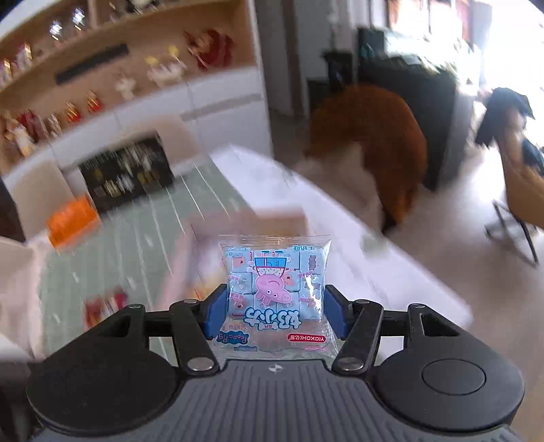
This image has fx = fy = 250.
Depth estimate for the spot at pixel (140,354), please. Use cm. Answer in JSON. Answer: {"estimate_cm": 5.6}
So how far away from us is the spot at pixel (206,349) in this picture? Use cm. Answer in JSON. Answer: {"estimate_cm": 6.2}
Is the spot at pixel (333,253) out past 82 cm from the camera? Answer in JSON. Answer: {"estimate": false}
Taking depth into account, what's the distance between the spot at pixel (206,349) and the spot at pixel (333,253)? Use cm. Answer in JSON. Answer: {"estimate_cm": 36.5}
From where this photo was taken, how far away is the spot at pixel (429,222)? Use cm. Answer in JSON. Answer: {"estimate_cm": 153.2}
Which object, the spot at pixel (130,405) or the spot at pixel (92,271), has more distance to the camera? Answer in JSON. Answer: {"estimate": "spot at pixel (92,271)"}
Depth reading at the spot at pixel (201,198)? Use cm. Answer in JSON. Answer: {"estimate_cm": 57.0}
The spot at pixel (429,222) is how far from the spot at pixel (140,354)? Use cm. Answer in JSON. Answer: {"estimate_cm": 184.7}
